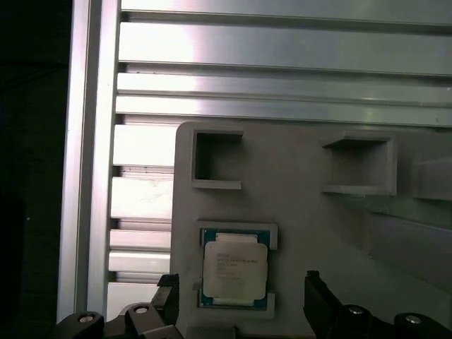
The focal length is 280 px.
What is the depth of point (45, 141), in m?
1.063
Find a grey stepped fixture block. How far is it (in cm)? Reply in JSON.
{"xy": [363, 155], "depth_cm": 19.6}
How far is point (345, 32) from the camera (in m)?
0.216
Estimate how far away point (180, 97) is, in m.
0.215
